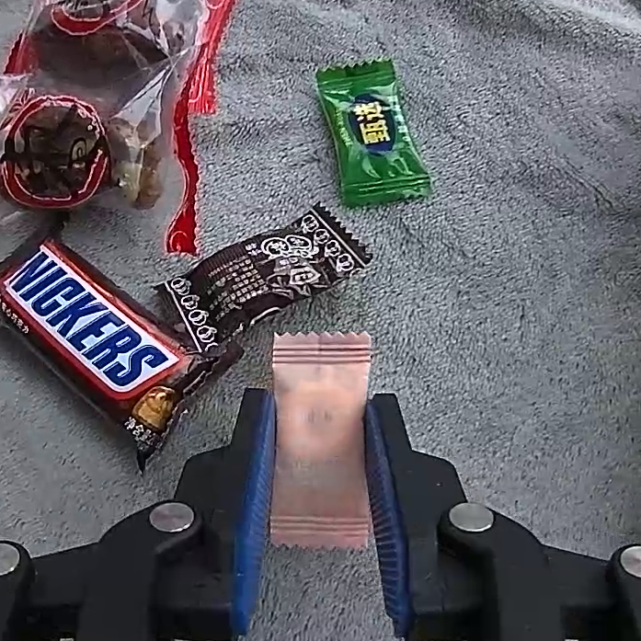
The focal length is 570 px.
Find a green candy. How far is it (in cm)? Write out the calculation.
Pixel: (378, 155)
Opposite edges: (335, 141), (406, 125)
Size in pixels = √((406 − 335)² + (141 − 125)²) = 73 px
Real size ≈ 2.1 cm
Distance = focal length × real size / size in pixels = 570 × 2.1 / 73 = 16.4 cm
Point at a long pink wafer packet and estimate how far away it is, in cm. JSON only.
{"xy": [321, 372], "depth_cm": 12.0}
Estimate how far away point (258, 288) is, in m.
0.13
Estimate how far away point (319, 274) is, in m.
0.14
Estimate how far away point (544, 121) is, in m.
0.17
